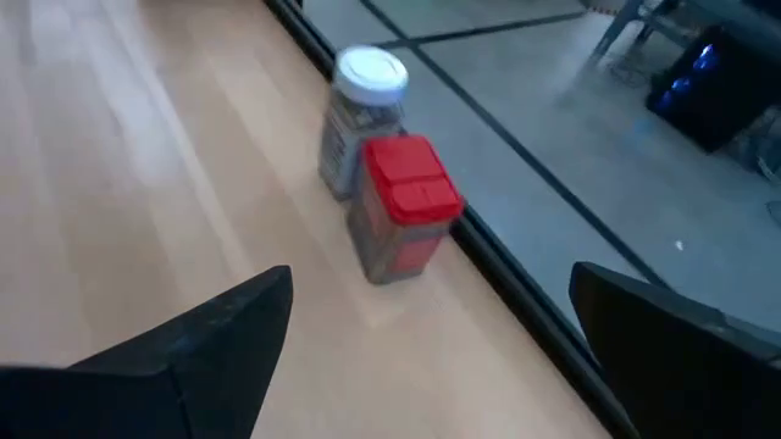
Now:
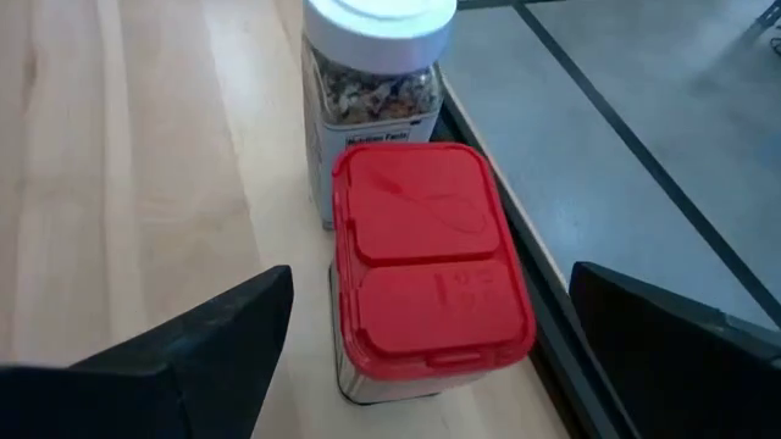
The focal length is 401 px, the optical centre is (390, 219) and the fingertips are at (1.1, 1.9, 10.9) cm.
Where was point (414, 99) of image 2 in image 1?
[392, 118]
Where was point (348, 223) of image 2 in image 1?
[378, 171]
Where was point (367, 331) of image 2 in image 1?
[399, 203]
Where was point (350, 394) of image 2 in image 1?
[372, 277]
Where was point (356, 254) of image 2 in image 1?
[384, 182]
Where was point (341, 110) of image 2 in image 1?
[359, 124]
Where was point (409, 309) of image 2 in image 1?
[412, 197]
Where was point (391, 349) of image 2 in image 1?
[408, 211]
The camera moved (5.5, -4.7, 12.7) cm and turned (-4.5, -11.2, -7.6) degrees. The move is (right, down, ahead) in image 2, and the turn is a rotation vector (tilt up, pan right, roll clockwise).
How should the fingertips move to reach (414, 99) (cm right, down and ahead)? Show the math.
In image 1: (392, 118)
Lens distortion: small
Without the rotation = (392, 118) rotated by (4.5, 11.2, 7.6) degrees = (489, 87)
Parallax in x = 489 - 414 = 75 px
Pixels from centre = 489 - 390 = 99 px
Depth = (focal length × move right - pixels from centre × move ahead) / parallax = (401 × 5.5 - 99 × 12.7) / 75 = (2205.5 - 1257.3) / 75 = 948.2 / 75 = 12.6 cm
Right of the camera = (x - centre x) × depth / focal length = (414 - 390) × 12.6 / 401 = 0.8 cm
Down from the camera = (y - centre y) × depth / focal length = (99 - 219) × 12.6 / 401 = -3.8 cm
From the fingertips = (right, down, depth) - fingertips = (0.8, -3.8, 12.6) - (1.1, 1.9, 10.9) = (-0.3, -5.7, 1.7) cm
Between the fingers? no
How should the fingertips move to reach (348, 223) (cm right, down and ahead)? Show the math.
In image 1: (378, 171)
Lens distortion: small
Without the rotation = (378, 171) rotated by (4.5, 11.2, 7.6) degrees = (466, 142)
Parallax in x = 466 - 348 = 118 px
Pixels from centre = 466 - 390 = 76 px
Depth = (focal length × move right - pixels from centre × move ahead) / parallax = (401 × 5.5 - 76 × 12.7) / 118 = (2205.5 - 965.2) / 118 = 1240.3 / 118 = 10.5 cm
Right of the camera = (x - centre x) × depth / focal length = (348 - 390) × 10.5 / 401 = -1.1 cm
Down from the camera = (y - centre y) × depth / focal length = (223 - 219) × 10.5 / 401 = 0.1 cm
From the fingertips = (right, down, depth) - fingertips = (-1.1, 0.1, 10.5) - (1.1, 1.9, 10.9) = (-2.2, -1.8, -0.4) cm
Between the fingers? maybe
